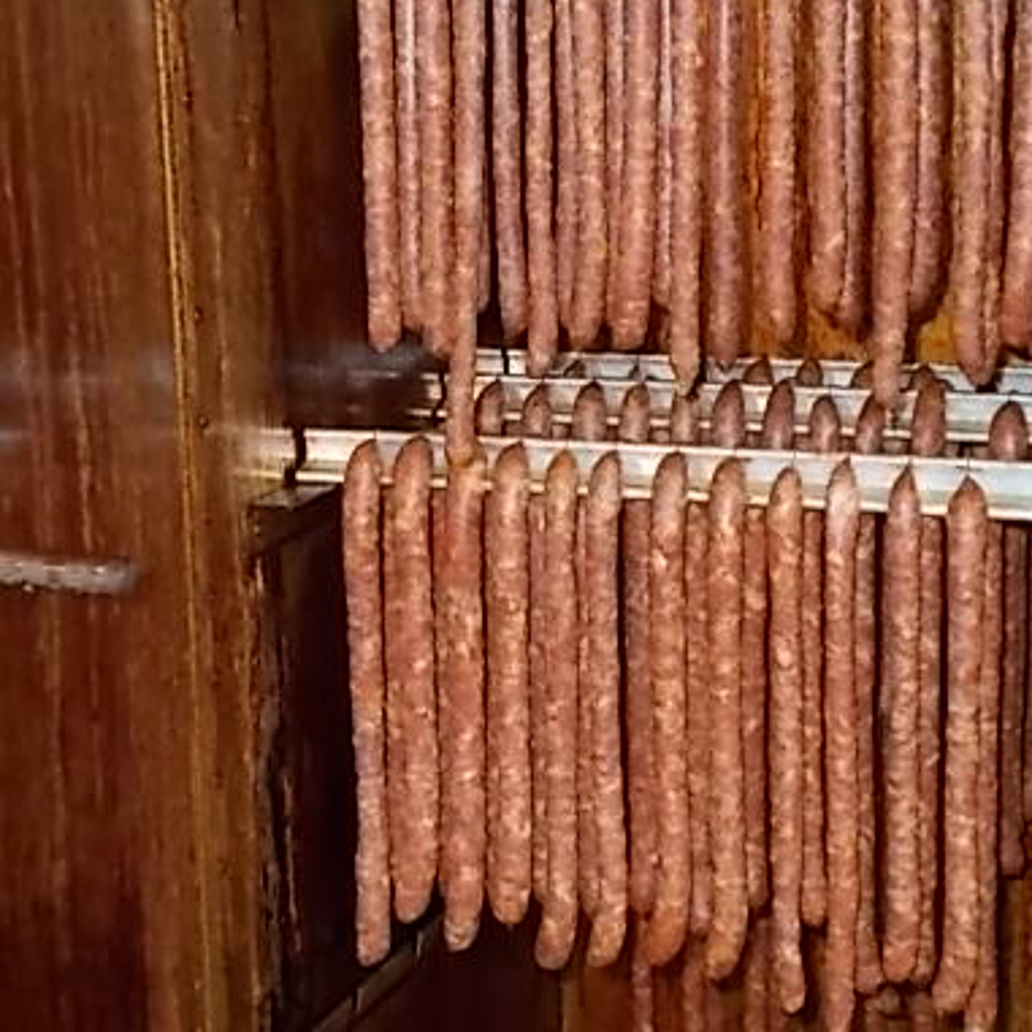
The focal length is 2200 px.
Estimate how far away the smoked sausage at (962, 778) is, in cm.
153.1
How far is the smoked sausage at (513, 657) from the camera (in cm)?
164.6
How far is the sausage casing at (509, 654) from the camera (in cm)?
164.6
